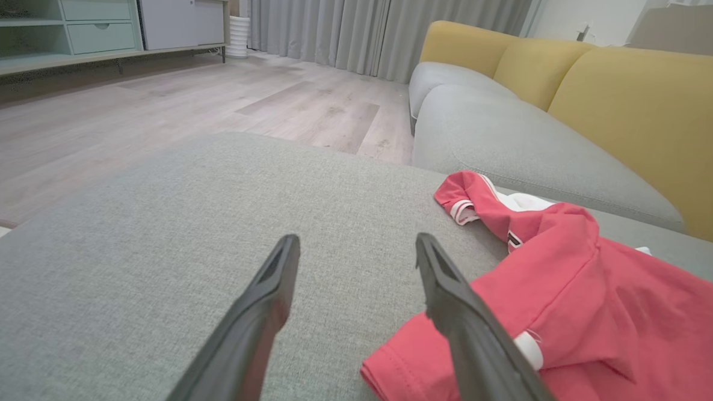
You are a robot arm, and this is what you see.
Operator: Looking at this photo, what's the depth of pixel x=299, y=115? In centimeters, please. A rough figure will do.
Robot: Roughly 178 cm from the viewpoint.
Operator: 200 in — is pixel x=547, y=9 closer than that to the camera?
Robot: Yes.
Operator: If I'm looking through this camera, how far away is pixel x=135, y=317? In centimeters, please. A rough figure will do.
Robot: I'd estimate 18 cm.
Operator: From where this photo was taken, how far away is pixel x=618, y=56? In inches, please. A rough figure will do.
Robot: About 43 in from the camera.
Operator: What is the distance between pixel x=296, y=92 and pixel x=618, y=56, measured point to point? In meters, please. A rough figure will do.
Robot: Roughly 1.86 m in a straight line.
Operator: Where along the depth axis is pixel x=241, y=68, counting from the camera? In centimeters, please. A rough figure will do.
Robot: 263 cm.
